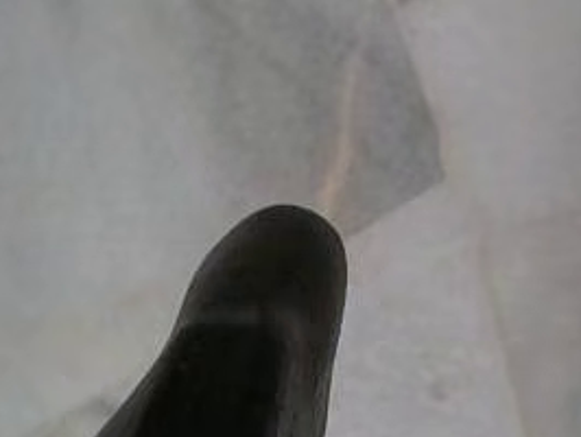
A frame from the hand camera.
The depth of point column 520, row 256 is 64.5 cm.
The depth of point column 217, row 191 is 71.9 cm.
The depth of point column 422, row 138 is 67.0 cm.
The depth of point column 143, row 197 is 73.8 cm.
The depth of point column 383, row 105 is 67.9 cm.
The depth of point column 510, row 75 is 65.1 cm.
